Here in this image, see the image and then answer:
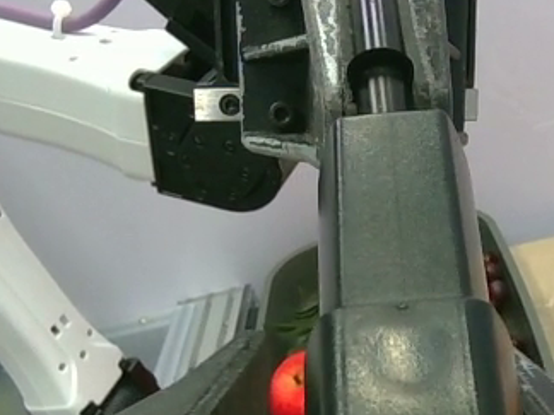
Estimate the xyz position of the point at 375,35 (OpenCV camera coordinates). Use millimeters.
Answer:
(16, -28, 112)

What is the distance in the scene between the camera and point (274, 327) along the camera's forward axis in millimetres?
670

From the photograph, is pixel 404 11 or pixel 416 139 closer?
pixel 416 139

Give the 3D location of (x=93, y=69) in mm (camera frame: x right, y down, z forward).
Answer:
(-80, -60, 315)

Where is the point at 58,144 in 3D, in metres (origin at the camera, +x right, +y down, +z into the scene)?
(-0.103, -0.029, 0.343)

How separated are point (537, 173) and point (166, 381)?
46.7 cm

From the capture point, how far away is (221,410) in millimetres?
101

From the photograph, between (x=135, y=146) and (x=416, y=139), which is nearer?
(x=416, y=139)

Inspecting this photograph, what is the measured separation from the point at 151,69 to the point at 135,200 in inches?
19.65

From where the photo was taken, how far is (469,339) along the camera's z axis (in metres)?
0.073

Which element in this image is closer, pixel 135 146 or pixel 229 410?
pixel 229 410

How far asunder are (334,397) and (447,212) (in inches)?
1.12

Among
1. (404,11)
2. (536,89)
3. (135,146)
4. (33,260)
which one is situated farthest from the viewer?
(536,89)

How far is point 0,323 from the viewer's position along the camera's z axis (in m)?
0.470

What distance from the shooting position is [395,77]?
0.107 meters

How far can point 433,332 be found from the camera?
7.4cm

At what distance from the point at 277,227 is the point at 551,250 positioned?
1.023ft

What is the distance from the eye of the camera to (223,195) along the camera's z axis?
30.9 centimetres

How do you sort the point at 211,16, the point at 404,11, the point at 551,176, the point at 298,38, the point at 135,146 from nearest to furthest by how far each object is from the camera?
the point at 404,11, the point at 298,38, the point at 211,16, the point at 135,146, the point at 551,176

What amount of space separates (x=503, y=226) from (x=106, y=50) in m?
0.557

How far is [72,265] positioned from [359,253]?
81.0 cm

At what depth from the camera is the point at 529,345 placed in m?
0.524

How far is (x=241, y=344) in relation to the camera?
13.1 centimetres
